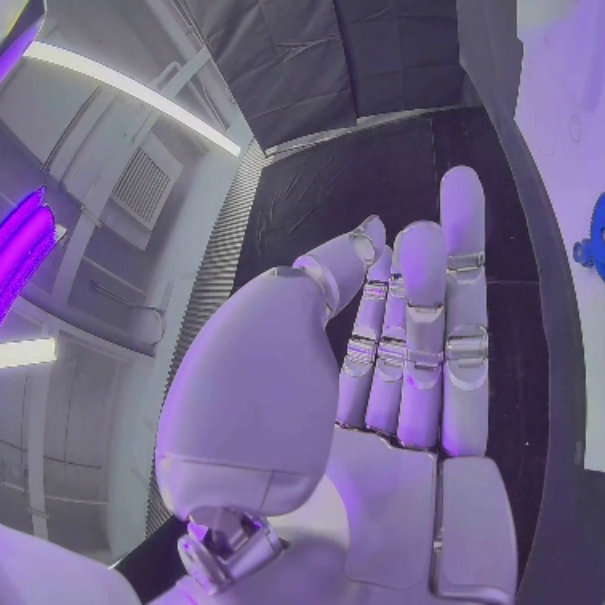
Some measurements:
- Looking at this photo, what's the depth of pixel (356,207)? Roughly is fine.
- I'd say 0.99 m.
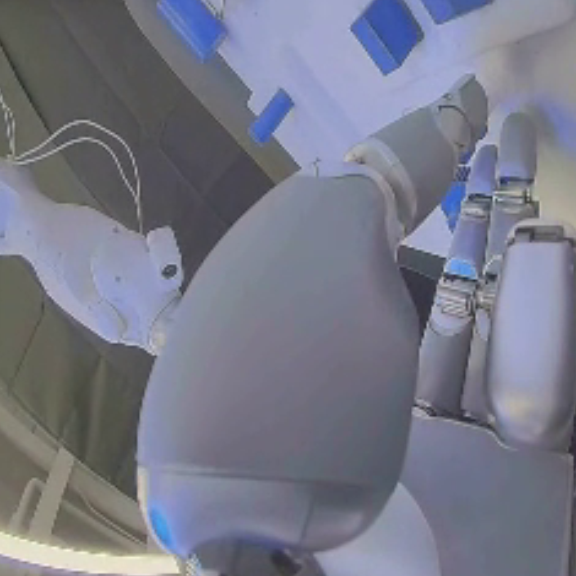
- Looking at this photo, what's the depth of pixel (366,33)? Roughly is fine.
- I'd say 0.10 m.
